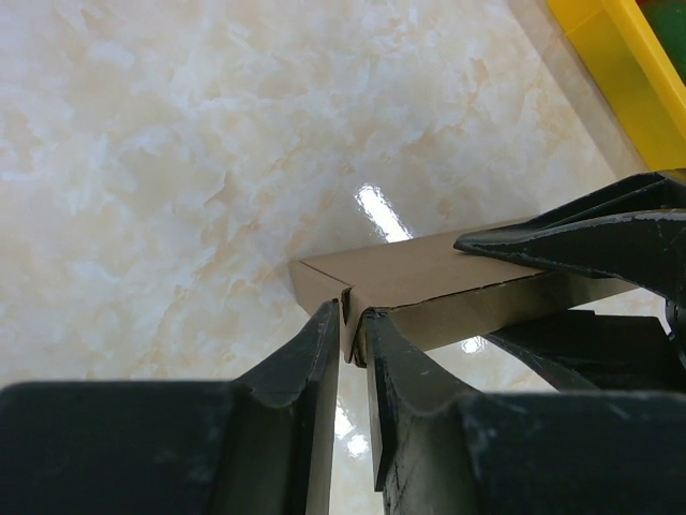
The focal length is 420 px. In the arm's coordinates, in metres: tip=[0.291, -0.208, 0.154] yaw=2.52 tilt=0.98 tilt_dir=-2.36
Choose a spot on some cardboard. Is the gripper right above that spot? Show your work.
Cardboard: pixel (446, 295)
Spot straight below the gripper: (344, 311)
Offset right in the image ~ 0.034 m
Offset up in the image ~ 0.006 m
Image right, in the arm's axes = (cos(yaw), sin(yaw)) = (cos(2.52), sin(2.52)) = (-0.813, 0.582)
Image up, in the arm's axes = (-sin(yaw), cos(yaw)) = (-0.582, -0.813)
Move = offset right * image right + offset up * image up = 0.034 * (-0.813, 0.582) + 0.006 * (-0.582, -0.813) = (-0.031, 0.015) m
Goal = tip + move = (0.291, -0.208) + (-0.031, 0.015) = (0.260, -0.193) m
Length of the move = sqrt((-0.031)**2 + 0.015**2) = 0.034 m
Lined up (within 0.02 m)? 0.034 >= 0.02, so no
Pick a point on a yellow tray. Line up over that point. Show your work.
Yellow tray: pixel (615, 42)
Spot straight below the gripper: (344, 311)
Offset right in the image ~ 0.223 m
Offset up in the image ~ 0.192 m
Image right, in the arm's axes = (cos(yaw), sin(yaw)) = (cos(2.52), sin(2.52)) = (-0.813, 0.582)
Image up, in the arm's axes = (-sin(yaw), cos(yaw)) = (-0.582, -0.813)
Move = offset right * image right + offset up * image up = 0.223 * (-0.813, 0.582) + 0.192 * (-0.582, -0.813) = (-0.293, -0.026) m
Goal = tip + move = (0.291, -0.208) + (-0.293, -0.026) = (-0.002, -0.234) m
Length of the move = sqrt((-0.293)**2 + (-0.026)**2) = 0.294 m
Already lined up (within 0.02 m)? 0.294 >= 0.02, so no
